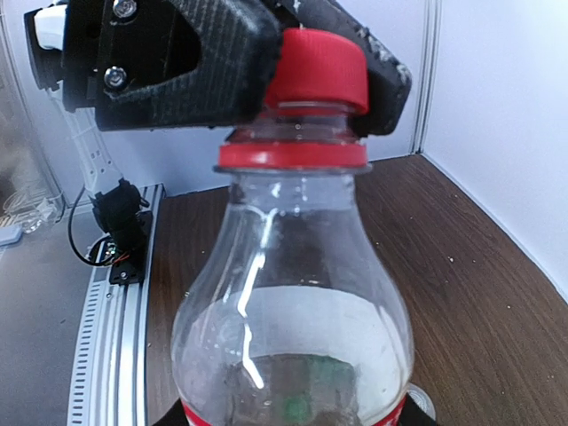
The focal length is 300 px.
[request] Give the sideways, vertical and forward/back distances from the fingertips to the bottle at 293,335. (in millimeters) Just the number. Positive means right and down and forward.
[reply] [-1, -42, -21]
